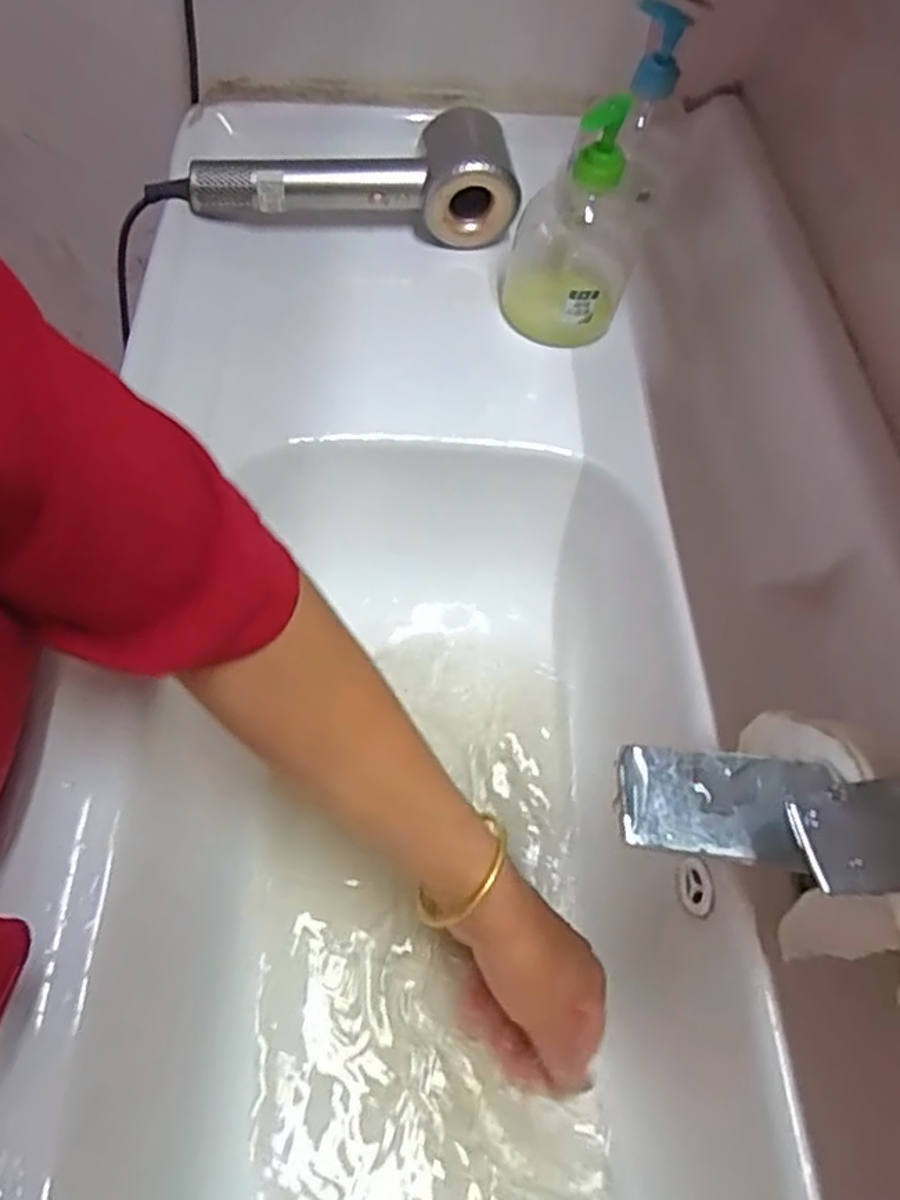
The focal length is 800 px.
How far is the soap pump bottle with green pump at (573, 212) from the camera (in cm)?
54.4
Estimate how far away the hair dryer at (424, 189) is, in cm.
64.4
